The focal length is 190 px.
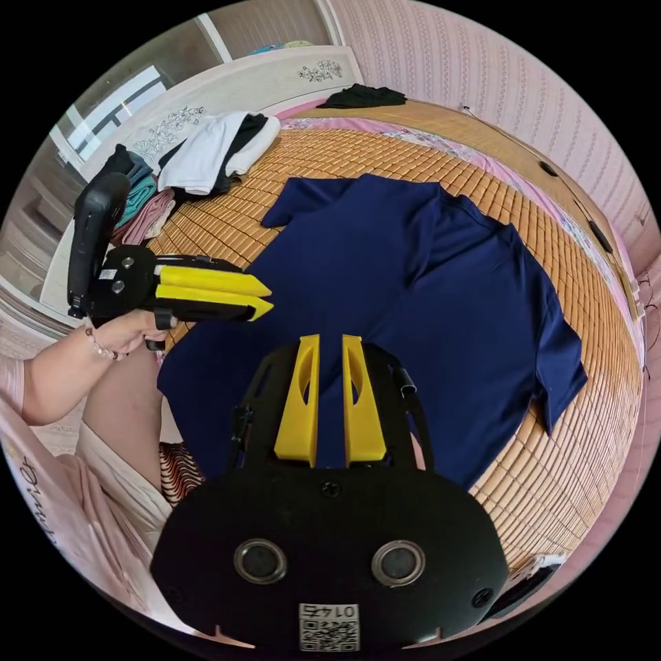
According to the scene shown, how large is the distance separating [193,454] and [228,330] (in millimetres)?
189

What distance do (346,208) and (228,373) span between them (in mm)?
296

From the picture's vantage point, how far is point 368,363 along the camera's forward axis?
0.306ft

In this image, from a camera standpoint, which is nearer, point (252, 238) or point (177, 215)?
point (252, 238)

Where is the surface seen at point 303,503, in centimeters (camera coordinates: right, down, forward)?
(-0.7, 4.4, 4.0)

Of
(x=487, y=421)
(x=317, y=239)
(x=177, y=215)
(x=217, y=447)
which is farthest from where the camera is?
(x=177, y=215)

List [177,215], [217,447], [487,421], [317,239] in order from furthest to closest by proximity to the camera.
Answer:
[177,215]
[317,239]
[217,447]
[487,421]

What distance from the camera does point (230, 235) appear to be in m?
0.300

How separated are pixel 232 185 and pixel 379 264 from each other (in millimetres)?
446

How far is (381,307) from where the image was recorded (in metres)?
0.214

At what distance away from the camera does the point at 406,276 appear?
22.0 centimetres

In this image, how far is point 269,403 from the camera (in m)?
0.074

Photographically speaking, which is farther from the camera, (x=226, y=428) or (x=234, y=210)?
(x=234, y=210)

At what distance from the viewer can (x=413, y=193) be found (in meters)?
0.251

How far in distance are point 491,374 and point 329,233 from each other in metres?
0.278

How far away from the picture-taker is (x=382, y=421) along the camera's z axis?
6.8 centimetres

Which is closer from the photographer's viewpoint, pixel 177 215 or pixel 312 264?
pixel 312 264

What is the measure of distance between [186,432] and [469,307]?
0.415m

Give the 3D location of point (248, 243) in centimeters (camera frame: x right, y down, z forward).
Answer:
(-13.6, -15.6, 28.3)

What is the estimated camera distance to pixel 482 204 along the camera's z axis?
237 mm

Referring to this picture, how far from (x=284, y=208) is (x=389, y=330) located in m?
0.278

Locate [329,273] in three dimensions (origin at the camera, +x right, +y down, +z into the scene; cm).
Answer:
(-0.2, -8.2, 23.7)

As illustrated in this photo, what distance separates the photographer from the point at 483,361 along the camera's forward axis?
6.90 inches
